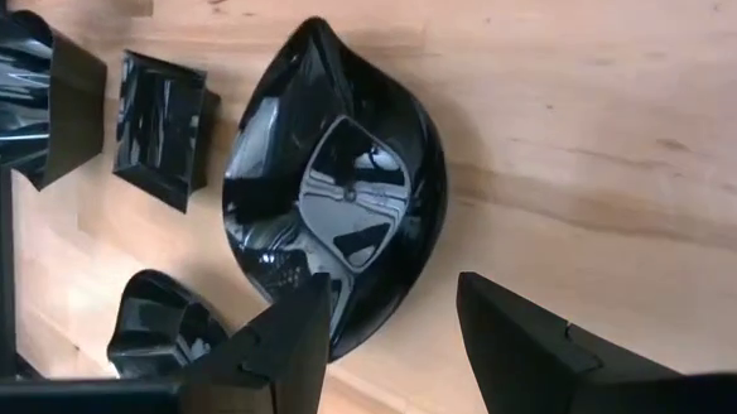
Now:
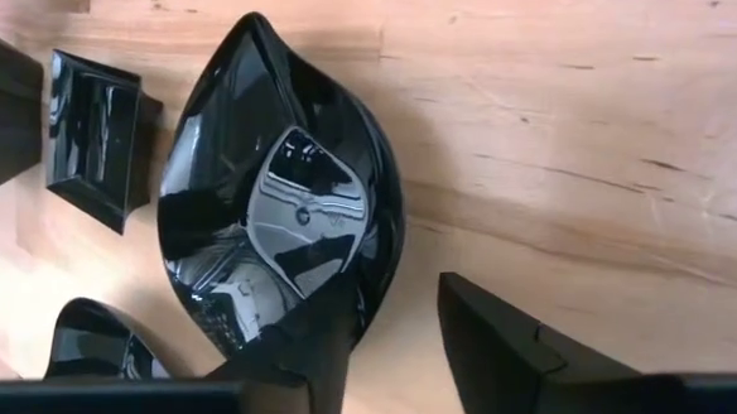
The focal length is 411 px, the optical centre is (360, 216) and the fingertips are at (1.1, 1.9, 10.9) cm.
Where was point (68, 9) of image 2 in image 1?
[133, 13]
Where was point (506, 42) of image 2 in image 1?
[535, 40]
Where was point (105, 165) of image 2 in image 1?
[162, 154]
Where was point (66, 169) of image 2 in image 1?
[129, 157]
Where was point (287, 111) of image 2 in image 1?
[340, 106]
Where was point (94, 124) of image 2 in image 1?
[155, 116]
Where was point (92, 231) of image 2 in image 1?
[155, 212]
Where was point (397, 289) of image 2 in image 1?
[437, 259]
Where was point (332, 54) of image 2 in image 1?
[382, 53]
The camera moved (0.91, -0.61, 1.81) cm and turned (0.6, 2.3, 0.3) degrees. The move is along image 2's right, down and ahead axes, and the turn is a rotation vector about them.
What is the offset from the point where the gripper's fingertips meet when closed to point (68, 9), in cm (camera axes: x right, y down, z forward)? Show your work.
In image 1: (133, 13)
Lens distortion: small
Corrected for the turn = (133, 13) rotated by (-0.6, -2.3, -0.3) degrees = (111, 15)
Shift in x = 111 - 68 = 43 px
Pixels from centre = 111 - 360 = -249 px
Depth = (focal length * move right - pixels from centre * move ahead) / shift = (411 * 0.91 - (-249) * 1.81) / 43 = (374.01 - (-450.69)) / 43 = 824.7 / 43 = 19.2 cm
Right of the camera ~ -13.9 cm
Down from the camera ~ -9.8 cm
Offset = (right, down, depth) - fingertips = (-13.9, -9.8, 19.2) - (1.1, 1.9, 10.9) = (-15.0, -11.7, 8.3) cm
If I closed now, would that point be between the fingertips? no
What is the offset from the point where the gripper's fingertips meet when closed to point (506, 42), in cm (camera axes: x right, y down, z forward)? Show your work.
In image 1: (535, 40)
Lens distortion: small
Corrected for the turn = (535, 40) rotated by (-0.6, -2.3, -0.3) degrees = (514, 47)
Shift in x = 514 - 506 = 8 px, too small to triangulate
Estimated depth ~ 9.7 cm
Right of the camera = (x - centre x) * depth / focal length = (506 - 360) * 9.7 / 411 = 3.4 cm
Down from the camera = (y - centre y) * depth / focal length = (42 - 216) * 9.7 / 411 = -4.1 cm
Offset = (right, down, depth) - fingertips = (3.4, -4.1, 9.7) - (1.1, 1.9, 10.9) = (2.3, -6.0, -1.2) cm
If I closed now, would that point be between the fingertips? no
